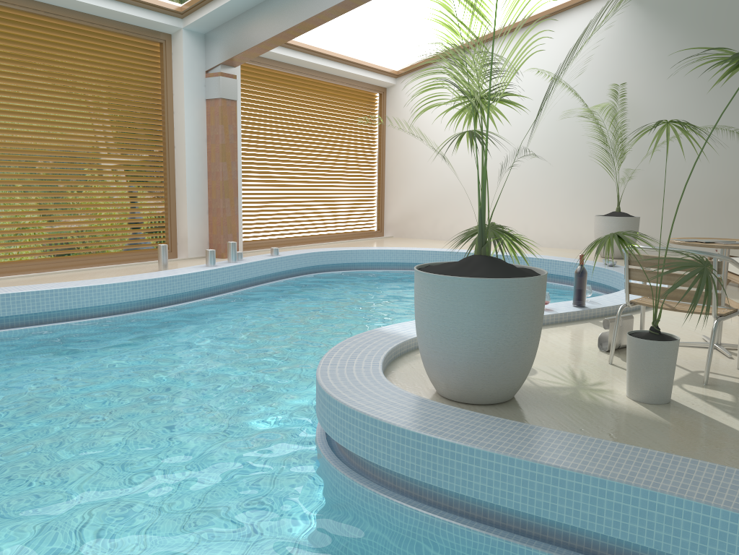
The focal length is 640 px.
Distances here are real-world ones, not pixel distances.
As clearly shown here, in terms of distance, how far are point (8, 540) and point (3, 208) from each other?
590cm

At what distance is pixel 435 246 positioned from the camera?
11434 mm

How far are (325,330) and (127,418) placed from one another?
8.06 feet

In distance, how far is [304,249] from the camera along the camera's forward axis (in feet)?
31.6

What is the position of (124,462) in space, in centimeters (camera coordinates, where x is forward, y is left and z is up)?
(303, 116, -87)

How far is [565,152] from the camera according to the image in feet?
36.4

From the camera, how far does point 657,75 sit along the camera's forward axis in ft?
33.3

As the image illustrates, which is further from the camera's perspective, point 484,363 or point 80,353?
point 80,353

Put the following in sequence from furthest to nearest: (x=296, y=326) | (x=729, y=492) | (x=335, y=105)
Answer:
(x=335, y=105)
(x=296, y=326)
(x=729, y=492)

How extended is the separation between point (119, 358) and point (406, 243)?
7.68 meters

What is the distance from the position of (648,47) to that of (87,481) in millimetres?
10354

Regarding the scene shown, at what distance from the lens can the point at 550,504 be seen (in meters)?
2.29

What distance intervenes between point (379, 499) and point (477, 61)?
1975 mm

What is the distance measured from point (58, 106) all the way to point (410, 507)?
700 centimetres

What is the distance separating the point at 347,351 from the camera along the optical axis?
3784 millimetres

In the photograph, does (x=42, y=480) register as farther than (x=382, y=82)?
No

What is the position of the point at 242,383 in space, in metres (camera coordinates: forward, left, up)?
(4.24, 0.84, -0.70)

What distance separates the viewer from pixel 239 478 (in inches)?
113

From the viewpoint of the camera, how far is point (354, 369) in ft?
11.2

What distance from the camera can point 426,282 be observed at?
3062mm

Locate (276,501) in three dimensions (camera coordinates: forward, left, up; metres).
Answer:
(2.67, 0.39, -0.93)

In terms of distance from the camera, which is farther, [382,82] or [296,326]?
[382,82]

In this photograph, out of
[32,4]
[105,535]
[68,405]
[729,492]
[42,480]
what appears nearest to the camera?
[729,492]
